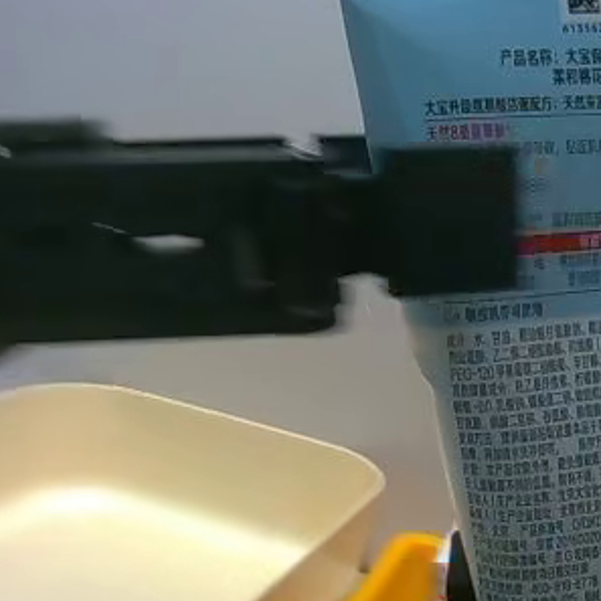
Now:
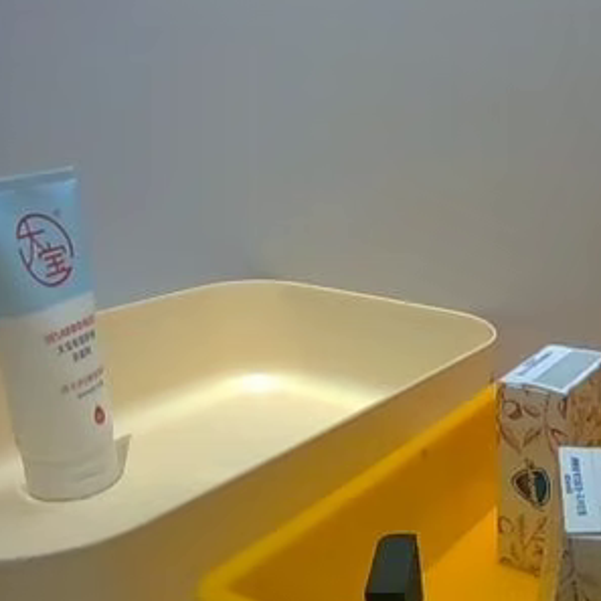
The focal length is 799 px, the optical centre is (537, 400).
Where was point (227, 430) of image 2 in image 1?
[48, 566]
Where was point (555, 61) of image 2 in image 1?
hidden
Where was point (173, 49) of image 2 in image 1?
[12, 115]
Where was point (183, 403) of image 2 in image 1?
out of view
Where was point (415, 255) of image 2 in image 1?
[290, 382]
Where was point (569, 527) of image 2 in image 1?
out of view
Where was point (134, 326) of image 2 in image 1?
out of view
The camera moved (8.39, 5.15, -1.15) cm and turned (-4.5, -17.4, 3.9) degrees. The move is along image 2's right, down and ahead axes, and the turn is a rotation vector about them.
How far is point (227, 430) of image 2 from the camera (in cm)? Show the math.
Same point in image 1: (48, 566)
Lens distortion: too large to triangulate
Depth by eye ≈ 54.4 cm
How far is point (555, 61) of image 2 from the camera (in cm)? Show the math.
Same point in image 1: hidden, so can't triangulate
Depth by eye ≈ 46.1 cm
